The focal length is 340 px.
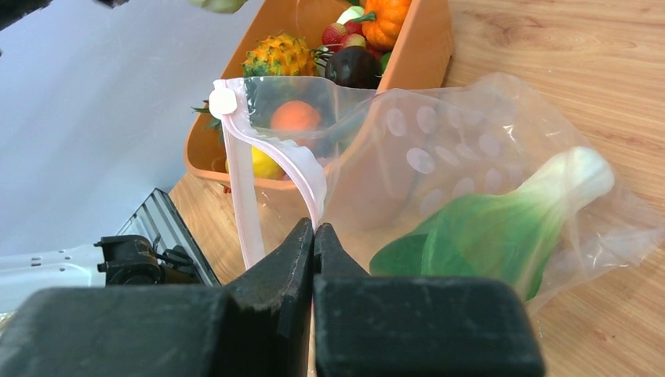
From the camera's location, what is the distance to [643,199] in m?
0.304

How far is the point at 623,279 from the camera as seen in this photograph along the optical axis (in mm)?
286

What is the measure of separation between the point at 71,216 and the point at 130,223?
10.8 cm

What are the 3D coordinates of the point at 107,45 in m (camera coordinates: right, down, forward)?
(-0.391, -0.247, 0.586)

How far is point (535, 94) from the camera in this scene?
39.2 centimetres

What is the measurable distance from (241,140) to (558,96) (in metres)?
0.387

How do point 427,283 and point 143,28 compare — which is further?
point 143,28

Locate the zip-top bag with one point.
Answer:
[470, 134]

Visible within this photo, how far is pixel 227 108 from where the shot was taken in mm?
179

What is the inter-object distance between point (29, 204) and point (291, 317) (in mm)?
783

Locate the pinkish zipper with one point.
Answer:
[270,149]

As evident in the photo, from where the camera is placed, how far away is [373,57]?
1.310 ft

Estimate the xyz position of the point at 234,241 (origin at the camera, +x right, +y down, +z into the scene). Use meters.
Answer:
(-0.155, 0.090, 0.551)

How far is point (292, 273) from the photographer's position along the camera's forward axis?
3.45 inches

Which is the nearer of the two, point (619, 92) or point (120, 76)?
point (619, 92)

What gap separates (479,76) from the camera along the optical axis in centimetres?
45.5

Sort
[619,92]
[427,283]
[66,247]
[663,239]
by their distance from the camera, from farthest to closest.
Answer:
[66,247], [619,92], [663,239], [427,283]

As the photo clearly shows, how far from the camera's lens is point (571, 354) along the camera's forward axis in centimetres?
28.1

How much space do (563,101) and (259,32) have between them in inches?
16.41
